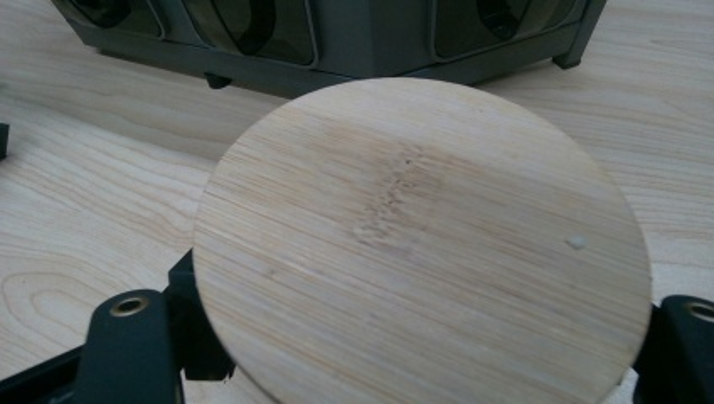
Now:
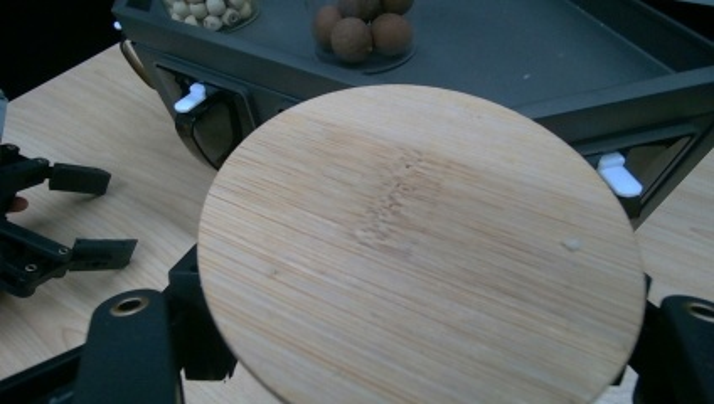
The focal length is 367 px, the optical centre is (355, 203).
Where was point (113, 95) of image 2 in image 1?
out of view
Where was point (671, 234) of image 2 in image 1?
[632, 51]
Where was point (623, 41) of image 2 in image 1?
out of view
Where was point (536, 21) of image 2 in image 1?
out of view
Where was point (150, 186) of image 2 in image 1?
[35, 83]
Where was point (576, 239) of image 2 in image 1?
moved
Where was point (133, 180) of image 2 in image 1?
[14, 81]
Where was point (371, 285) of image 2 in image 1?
moved
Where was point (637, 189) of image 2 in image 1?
out of view
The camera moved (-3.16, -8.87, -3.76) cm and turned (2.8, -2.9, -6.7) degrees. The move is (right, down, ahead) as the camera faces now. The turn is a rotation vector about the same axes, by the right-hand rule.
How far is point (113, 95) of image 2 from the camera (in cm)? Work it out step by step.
In image 1: out of view, so can't triangulate
Depth by eye ≈ 42.6 cm
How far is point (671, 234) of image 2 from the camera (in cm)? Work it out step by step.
In image 1: (632, 51)
Lens distortion: small
Corrected for the turn = (632, 51) rotated by (-2.8, 2.9, 6.7) degrees = (673, 101)
Disparity in y = 101 - 234 = -133 px
Pixels from centre = 101 - 203 = -102 px
Depth = (focal length * move down - pixels from centre * move ahead) / disparity = (367 * (-8.87) - (-102) * (-3.76)) / (-133) = (-3255.29 - 383.52) / (-133) = -3638.81 / (-133) = 27.4 cm
